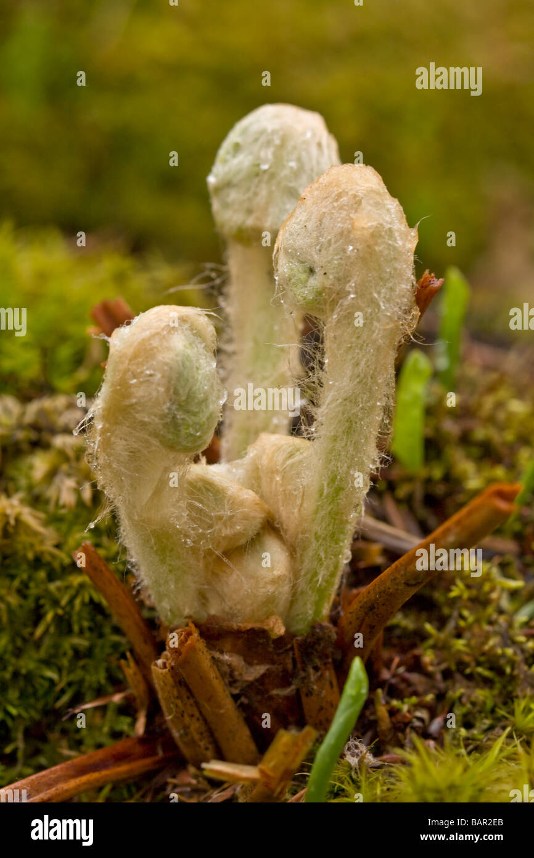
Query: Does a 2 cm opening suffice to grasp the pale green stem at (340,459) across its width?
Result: Yes.
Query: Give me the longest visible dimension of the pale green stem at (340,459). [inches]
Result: Approximately 1.6 in.
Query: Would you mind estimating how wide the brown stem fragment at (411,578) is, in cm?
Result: Approximately 0.4 cm.
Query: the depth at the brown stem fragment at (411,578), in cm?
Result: Approximately 14.4 cm.
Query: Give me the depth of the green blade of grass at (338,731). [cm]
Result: Approximately 12.9 cm.
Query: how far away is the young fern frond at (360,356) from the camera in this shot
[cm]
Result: Approximately 14.0 cm.
